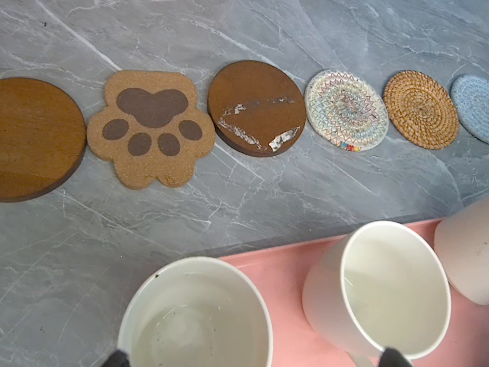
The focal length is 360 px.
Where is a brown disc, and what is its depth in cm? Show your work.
Position in the image: (11, 138)
Endpoints: (10, 77), (10, 202)
Apparent span = 202 - 77 = 125 px
Actual span ~ 11.1 cm
Distance from the camera = focal length * actual span / apparent span = 360 * 11.1 / 125 = 32.0 cm
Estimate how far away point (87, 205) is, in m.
0.308
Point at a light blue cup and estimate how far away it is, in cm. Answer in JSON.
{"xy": [198, 347], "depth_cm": 28.1}
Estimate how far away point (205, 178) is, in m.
0.345
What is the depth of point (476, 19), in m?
0.577
